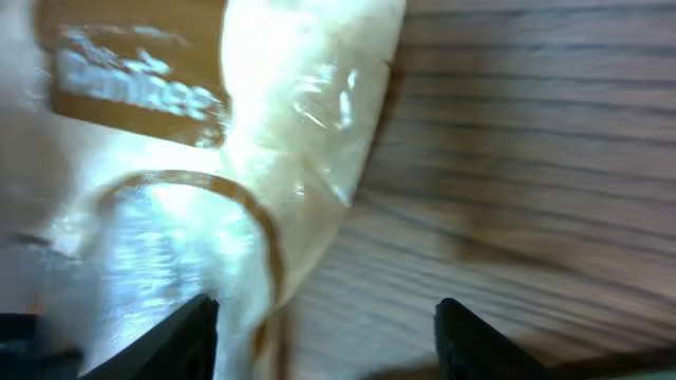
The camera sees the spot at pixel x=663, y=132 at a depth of 8 centimeters.
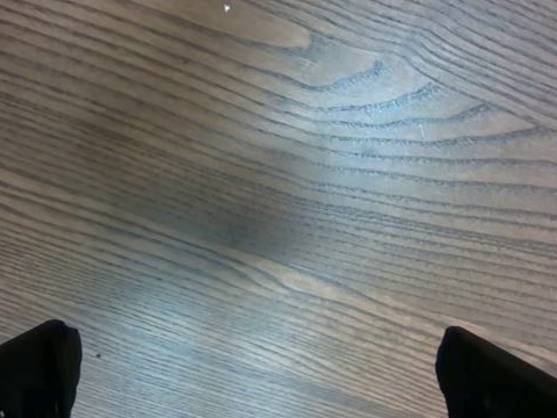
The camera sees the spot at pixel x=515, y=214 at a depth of 22 centimeters.
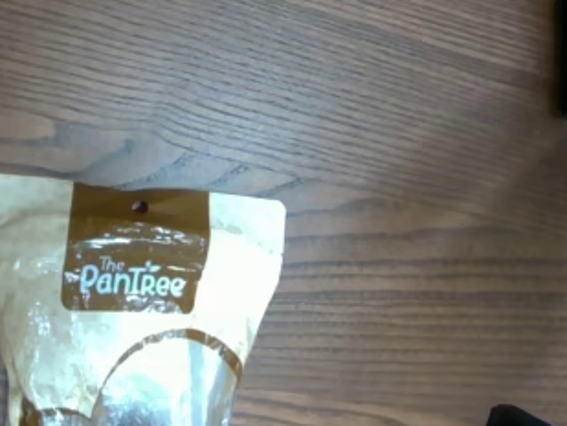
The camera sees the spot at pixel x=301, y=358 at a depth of 34 centimeters.
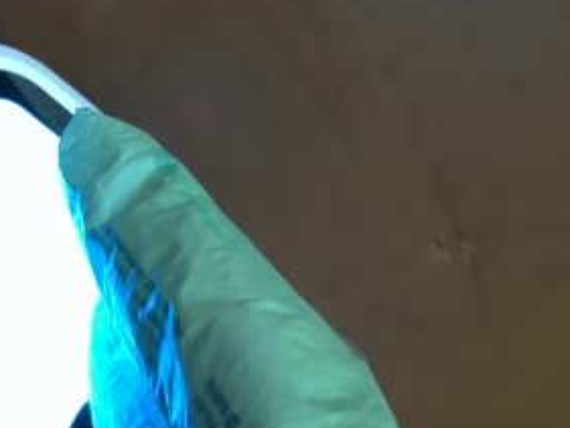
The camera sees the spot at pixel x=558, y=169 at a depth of 22 centimeters.
